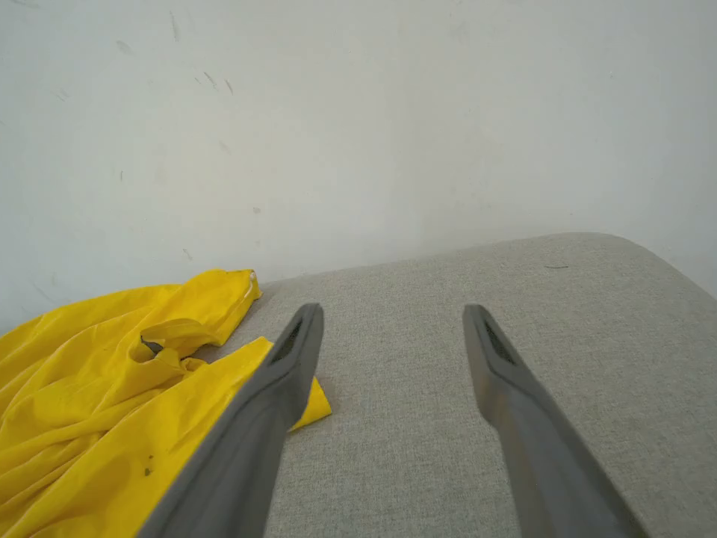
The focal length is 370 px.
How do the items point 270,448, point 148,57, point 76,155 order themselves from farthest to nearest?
1. point 76,155
2. point 148,57
3. point 270,448

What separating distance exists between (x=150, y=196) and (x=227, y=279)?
0.714ft

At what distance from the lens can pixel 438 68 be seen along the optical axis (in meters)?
0.40

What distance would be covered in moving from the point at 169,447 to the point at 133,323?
0.18 m

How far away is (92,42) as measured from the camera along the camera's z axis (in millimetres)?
406

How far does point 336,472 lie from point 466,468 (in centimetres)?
7.2

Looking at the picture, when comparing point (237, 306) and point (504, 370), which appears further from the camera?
point (237, 306)

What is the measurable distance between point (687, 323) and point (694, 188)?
1.102 feet

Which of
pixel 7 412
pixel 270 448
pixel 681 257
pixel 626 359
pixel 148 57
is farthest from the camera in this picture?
pixel 681 257

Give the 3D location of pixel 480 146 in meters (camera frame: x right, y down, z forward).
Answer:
(0.151, -0.154, 0.446)

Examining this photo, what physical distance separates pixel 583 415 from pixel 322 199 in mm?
387

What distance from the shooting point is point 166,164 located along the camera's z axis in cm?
48.0

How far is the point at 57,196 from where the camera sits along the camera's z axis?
513 mm

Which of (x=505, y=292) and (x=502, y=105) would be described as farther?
(x=502, y=105)

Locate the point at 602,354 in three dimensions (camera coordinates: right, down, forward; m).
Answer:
(0.169, 0.060, 0.241)

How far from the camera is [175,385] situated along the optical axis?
0.825 ft

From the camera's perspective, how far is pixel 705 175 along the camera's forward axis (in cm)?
45.1

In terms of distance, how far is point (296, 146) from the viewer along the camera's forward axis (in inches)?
18.08

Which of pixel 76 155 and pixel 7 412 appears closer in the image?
pixel 7 412

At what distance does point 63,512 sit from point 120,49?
43.1 cm

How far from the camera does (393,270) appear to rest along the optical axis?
1.293ft

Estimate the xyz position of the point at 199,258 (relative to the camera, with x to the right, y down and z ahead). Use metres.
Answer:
(-0.230, -0.016, 0.560)

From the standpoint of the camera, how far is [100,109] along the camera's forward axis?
1.461ft
